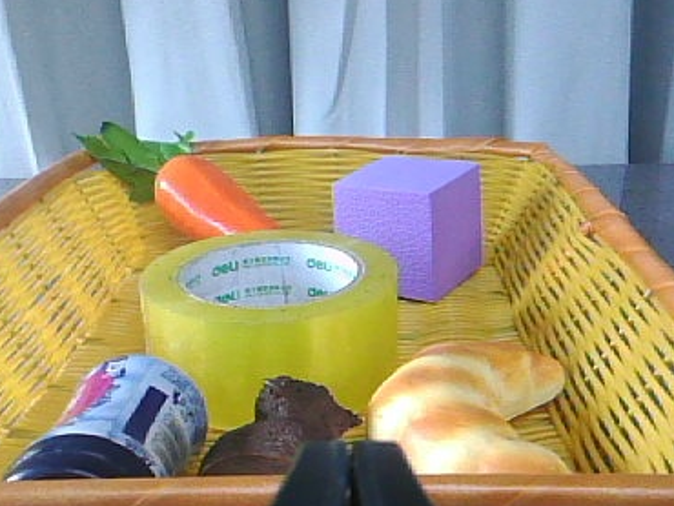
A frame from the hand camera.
<question>From this photo, how wide is the purple cube? [millimetres] Roughly is fine.</question>
<answer>The width across the purple cube works out to 80 millimetres.</answer>
